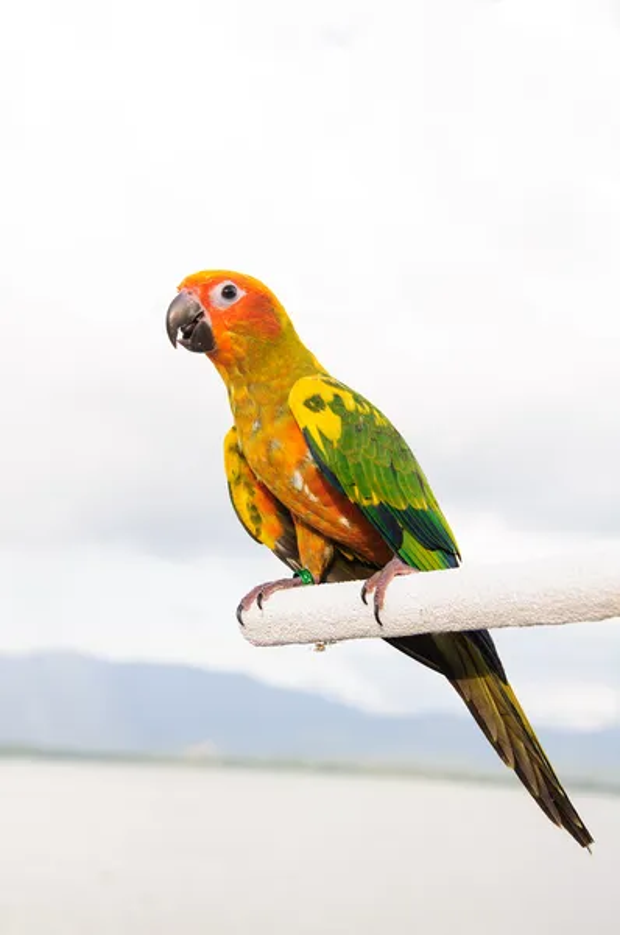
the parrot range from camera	28.3 inches
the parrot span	11.4 inches
